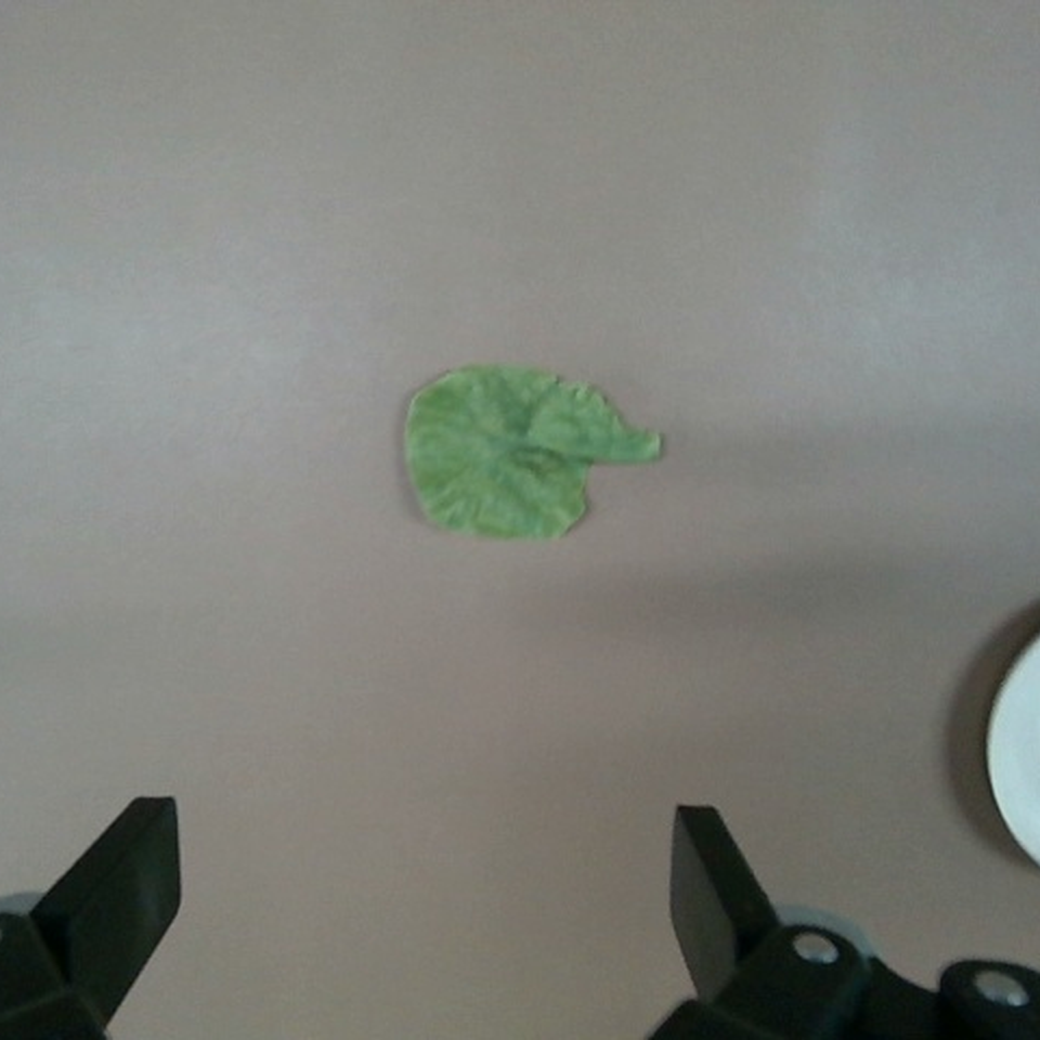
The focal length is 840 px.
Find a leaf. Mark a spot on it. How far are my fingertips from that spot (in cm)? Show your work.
Where the fingertips would meet: at (426, 846), depth ~ 16.4 cm
Leaf: at (514, 451), depth ~ 49.5 cm
Forward = object depth - fingertip depth = 49.5 - 16.4 = 33.1 cm
Right of the fingertips ~ 3.1 cm
Down from the fingertips ~ -10.8 cm
Straight-line distance = sqrt(forward**2 + right**2 + down**2) = sqrt(33.1**2 + 3.1**2 + (-10.8)**2) = 35.0 cm
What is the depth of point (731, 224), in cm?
48.2
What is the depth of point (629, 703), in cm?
52.6
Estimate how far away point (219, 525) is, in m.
0.506
